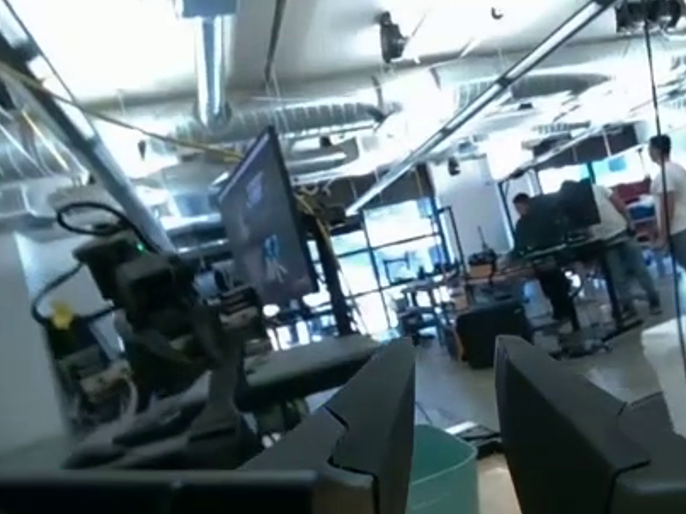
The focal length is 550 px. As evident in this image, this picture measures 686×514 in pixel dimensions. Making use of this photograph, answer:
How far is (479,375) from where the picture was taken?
15.973 feet

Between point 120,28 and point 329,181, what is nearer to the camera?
point 120,28

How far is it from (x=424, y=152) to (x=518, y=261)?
159.2 centimetres

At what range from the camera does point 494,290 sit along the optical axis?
17.302 ft

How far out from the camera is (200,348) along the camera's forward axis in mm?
551

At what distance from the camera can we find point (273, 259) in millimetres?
1358

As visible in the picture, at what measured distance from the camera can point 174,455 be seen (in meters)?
1.139

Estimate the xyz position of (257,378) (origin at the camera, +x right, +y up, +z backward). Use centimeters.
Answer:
(-17.9, -26.4, -122.2)

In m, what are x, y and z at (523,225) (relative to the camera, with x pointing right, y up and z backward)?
(1.595, 0.278, -4.709)

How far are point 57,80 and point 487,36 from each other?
3404mm

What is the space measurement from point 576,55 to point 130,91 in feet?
13.941

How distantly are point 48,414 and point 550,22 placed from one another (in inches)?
228.89

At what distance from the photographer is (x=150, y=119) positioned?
4792 mm

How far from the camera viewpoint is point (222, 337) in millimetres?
551

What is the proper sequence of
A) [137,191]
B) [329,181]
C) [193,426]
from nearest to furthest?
1. [193,426]
2. [137,191]
3. [329,181]

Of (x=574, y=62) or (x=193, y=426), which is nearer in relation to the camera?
(x=193, y=426)

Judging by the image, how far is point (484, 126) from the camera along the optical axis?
18.887 ft

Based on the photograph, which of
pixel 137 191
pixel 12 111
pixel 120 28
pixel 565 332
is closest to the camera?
pixel 120 28

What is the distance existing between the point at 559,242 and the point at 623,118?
79.97 inches

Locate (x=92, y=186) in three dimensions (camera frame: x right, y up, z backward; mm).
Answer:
(-2215, 633, -5229)

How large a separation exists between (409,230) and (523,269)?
1330mm

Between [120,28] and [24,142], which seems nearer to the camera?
[120,28]

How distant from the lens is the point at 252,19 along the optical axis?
155.13 inches
